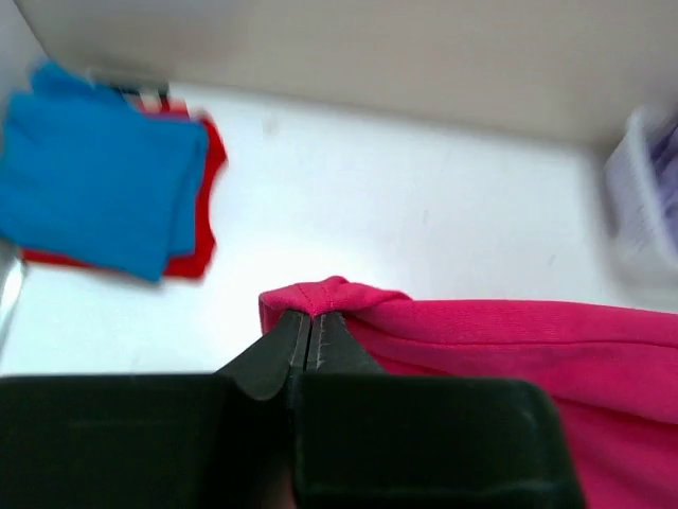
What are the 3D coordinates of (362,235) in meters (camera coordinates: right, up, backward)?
(0.046, 0.032, -0.599)

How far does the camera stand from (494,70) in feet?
1.92

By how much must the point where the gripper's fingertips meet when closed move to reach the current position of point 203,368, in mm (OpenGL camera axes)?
(-147, -115, -346)

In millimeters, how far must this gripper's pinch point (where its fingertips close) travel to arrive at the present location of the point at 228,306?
401

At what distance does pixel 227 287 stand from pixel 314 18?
14.24 inches

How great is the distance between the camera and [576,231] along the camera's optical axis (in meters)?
0.67

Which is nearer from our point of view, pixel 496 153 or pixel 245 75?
pixel 245 75

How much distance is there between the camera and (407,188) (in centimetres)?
64.3

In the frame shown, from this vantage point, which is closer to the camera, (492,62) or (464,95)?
(492,62)

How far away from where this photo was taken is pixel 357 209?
0.61 m

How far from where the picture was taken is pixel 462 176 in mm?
670

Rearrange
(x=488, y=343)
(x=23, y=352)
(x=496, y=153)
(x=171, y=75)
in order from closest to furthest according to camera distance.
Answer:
(x=488, y=343) → (x=23, y=352) → (x=171, y=75) → (x=496, y=153)

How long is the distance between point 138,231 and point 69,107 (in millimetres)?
176

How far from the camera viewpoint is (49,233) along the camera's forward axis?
1.587ft

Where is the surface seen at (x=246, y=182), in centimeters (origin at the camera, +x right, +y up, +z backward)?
(-12.1, 10.8, -59.6)

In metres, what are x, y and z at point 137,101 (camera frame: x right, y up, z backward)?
(-0.284, 0.231, -0.605)

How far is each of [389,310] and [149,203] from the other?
17.09 inches

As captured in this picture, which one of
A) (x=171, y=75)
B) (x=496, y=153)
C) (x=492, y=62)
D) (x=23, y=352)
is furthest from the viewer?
(x=496, y=153)

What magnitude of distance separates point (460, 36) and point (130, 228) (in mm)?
484

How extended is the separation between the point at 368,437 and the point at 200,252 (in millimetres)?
536

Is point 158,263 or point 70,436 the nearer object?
point 70,436

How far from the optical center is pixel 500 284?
0.61 m

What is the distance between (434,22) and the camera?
52.3 cm

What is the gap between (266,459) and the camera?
2.30 inches

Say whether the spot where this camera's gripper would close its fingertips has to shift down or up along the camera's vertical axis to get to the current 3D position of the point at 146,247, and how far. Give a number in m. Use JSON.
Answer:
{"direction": "up", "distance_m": 0.030}

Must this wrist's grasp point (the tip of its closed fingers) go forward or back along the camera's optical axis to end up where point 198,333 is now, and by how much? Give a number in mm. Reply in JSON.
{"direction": "forward", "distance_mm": 360}
